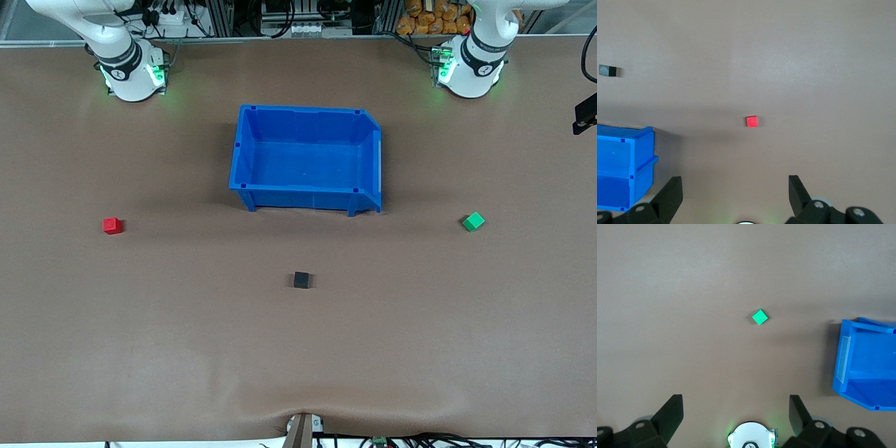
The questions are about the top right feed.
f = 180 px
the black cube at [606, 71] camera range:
633 millimetres
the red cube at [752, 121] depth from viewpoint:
639 millimetres
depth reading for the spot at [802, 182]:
701 millimetres
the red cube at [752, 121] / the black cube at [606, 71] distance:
543 millimetres
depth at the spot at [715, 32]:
629 millimetres
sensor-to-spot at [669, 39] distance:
639 millimetres
